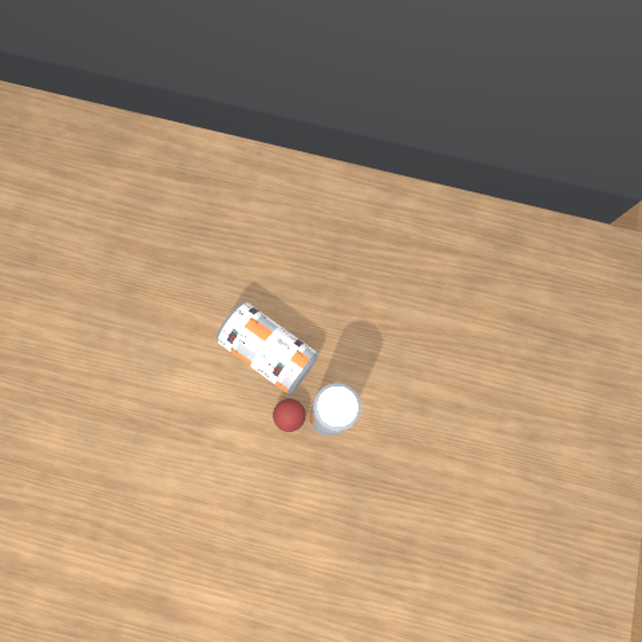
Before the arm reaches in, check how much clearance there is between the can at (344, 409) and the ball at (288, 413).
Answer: Around 0.2 inches.
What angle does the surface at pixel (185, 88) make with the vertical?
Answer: Around 0°.
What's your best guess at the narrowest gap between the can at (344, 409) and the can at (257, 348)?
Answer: Around 1.2 inches.
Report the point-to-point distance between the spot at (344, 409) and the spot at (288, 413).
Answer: Around 4.3 inches.
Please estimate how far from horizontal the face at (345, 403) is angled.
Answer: Around 0°.
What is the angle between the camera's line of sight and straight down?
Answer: Around 14°.
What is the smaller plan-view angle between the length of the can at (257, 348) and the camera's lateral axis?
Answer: Around 35°.
